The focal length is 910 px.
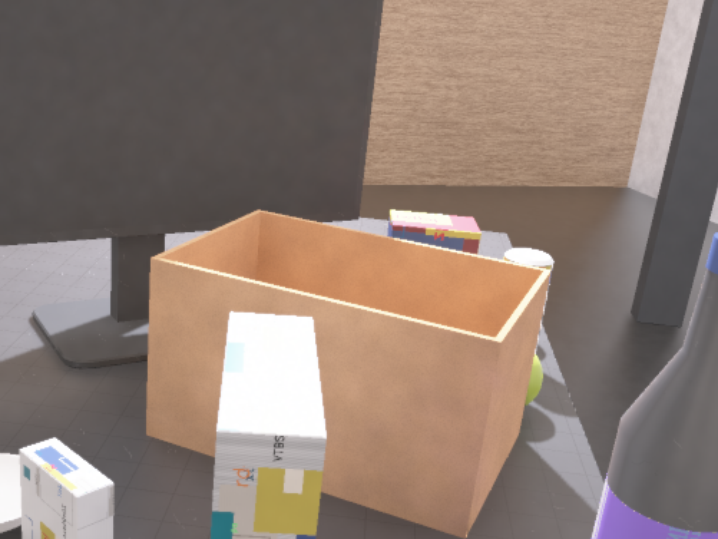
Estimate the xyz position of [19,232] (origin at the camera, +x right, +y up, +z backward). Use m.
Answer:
(-0.350, 0.038, -0.919)

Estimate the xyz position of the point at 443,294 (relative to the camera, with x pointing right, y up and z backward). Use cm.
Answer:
(8.1, -2.4, -88.3)

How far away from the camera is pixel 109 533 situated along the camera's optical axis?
23.41 inches

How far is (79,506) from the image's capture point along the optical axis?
0.568 metres

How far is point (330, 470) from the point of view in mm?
749

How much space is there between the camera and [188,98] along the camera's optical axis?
3.198 ft

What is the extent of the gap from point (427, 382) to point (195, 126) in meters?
0.445

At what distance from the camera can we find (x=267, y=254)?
0.942m

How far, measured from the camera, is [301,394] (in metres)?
0.503

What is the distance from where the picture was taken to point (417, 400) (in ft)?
2.304

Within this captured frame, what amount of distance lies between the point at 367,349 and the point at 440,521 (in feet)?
0.496

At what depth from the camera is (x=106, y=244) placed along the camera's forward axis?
51.80 inches

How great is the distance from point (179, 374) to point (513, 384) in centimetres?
28.7

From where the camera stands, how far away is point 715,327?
0.484 metres

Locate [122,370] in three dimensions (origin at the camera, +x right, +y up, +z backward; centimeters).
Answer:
(-24.6, -10.5, -93.1)
